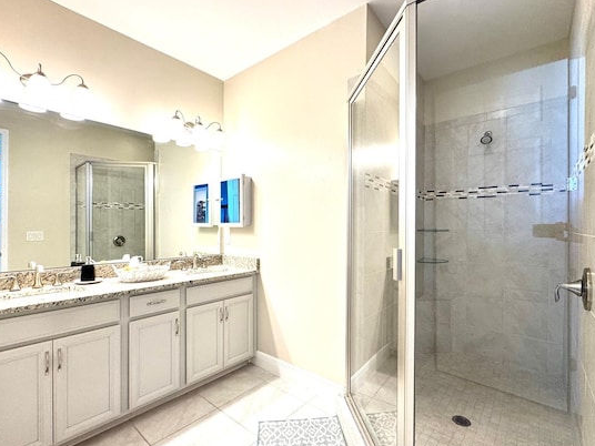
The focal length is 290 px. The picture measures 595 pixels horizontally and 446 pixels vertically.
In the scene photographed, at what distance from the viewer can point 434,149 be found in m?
2.24

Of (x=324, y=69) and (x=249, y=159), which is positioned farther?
(x=249, y=159)

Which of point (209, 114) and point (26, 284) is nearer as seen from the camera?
point (26, 284)

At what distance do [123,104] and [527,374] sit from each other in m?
3.52

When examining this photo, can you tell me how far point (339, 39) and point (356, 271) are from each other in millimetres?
1616

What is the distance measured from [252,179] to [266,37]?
1.11 m

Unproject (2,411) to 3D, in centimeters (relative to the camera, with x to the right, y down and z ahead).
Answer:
(-132, 85, 132)

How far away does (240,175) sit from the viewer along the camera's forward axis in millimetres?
2529

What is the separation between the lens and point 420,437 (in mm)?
1394

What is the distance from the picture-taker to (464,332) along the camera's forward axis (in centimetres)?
218

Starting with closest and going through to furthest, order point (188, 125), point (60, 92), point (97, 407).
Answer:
point (97, 407), point (60, 92), point (188, 125)

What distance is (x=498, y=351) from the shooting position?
6.64ft

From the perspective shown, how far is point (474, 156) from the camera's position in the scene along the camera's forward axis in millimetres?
2185

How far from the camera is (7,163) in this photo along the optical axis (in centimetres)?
177

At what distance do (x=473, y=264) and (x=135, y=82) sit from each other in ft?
9.91

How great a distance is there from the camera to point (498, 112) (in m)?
2.08

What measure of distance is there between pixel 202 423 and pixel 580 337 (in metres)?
2.08

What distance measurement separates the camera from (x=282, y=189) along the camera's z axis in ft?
7.65

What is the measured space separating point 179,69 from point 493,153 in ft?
8.83

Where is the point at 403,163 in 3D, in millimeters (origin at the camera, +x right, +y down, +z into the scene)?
(427, -237, 1134)

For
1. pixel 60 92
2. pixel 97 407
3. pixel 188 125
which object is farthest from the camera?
pixel 188 125

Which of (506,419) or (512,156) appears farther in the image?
(512,156)

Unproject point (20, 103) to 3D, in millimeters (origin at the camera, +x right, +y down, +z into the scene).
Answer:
(-1681, -724, 1809)
